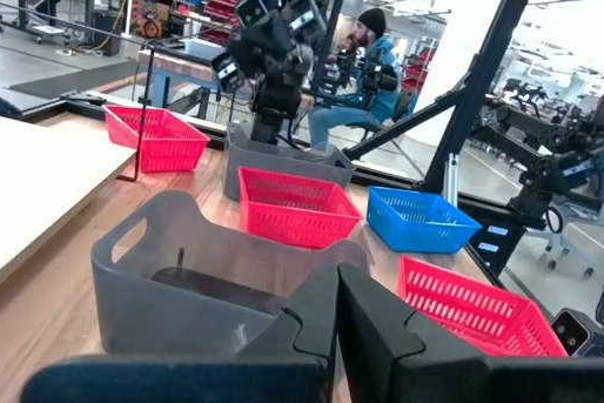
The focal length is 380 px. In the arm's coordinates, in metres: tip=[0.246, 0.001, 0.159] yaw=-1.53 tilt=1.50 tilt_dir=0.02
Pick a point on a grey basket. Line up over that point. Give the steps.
Grey basket: at (200, 276)
Going straight down, the gripper lands: below the picture
Offset right in the picture ≈ -0.076 m
Offset up in the picture ≈ 0.232 m
Picture right, in the arm's axes = (cos(yaw), sin(yaw)) = (cos(-1.53), sin(-1.53)) = (0.041, -0.999)
Picture up, in the arm's axes = (-sin(yaw), cos(yaw)) = (0.999, 0.041)
Move = offset right × picture right + offset up × picture up = -0.076 × (0.041, -0.999) + 0.232 × (0.999, 0.041) = (0.229, 0.085) m
Target = tip + move = (0.246, 0.001) + (0.229, 0.085) = (0.475, 0.086) m
Length of the move = √(0.229² + 0.085²) = 0.244 m
Already lined up (within 0.02 m)? 0.244 ≥ 0.02, so no
